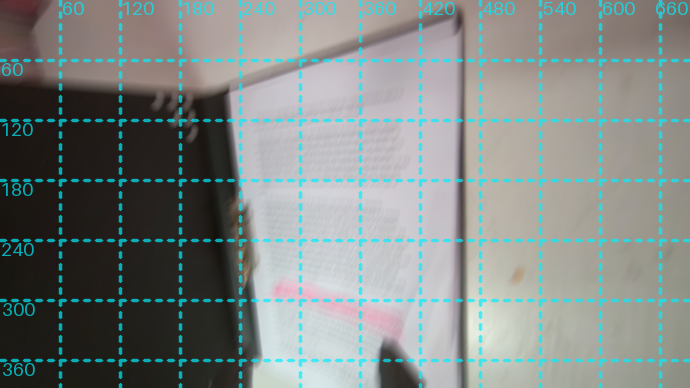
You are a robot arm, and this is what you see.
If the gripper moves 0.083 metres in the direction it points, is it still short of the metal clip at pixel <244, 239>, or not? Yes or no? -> Yes
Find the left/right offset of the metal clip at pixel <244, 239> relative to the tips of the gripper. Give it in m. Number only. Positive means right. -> -0.075
